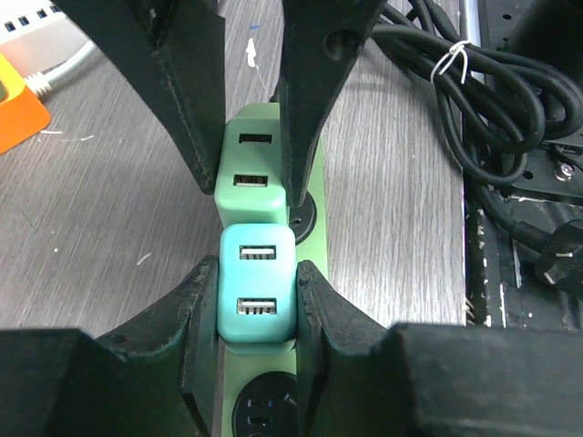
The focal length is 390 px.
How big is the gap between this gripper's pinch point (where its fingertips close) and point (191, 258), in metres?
0.078

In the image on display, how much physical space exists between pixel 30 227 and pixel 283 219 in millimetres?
162

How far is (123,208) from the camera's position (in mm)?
224

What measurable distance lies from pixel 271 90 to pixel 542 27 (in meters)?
0.168

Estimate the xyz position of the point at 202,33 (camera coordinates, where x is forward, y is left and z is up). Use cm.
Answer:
(11.8, 2.7, 5.6)

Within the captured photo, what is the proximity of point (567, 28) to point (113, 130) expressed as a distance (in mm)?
276

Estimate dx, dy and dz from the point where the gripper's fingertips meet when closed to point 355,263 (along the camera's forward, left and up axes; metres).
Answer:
(0.072, -0.049, -0.006)

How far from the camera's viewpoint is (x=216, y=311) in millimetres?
108

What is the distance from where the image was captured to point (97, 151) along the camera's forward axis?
24.0 cm

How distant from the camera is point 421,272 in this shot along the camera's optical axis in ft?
0.724

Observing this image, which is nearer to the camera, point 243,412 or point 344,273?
point 243,412

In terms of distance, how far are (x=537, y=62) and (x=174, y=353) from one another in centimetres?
26.4

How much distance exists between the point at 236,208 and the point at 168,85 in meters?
0.050

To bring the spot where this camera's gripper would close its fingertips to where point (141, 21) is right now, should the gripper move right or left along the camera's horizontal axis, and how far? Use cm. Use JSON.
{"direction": "left", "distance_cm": 1.9}

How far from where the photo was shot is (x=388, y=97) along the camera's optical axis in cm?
27.5

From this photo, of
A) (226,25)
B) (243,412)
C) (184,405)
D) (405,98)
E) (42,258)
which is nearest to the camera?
(184,405)

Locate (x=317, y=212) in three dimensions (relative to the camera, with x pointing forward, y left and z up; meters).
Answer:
(0.184, -0.012, 0.003)

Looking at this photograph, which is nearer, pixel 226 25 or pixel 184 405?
pixel 184 405

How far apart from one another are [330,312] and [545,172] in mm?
213

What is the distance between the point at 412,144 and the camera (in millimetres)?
259

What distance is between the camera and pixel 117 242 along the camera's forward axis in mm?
215

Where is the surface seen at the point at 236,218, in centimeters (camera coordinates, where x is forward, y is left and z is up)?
(14.3, 2.0, 0.0)

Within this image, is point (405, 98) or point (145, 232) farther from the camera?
point (405, 98)

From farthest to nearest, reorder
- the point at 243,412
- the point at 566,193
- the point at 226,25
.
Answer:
the point at 226,25, the point at 566,193, the point at 243,412

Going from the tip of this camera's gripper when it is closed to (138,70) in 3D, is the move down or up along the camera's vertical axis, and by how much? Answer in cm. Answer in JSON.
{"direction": "up", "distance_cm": 5.7}

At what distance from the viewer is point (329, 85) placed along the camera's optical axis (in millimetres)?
96

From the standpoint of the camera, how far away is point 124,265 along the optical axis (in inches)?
8.26
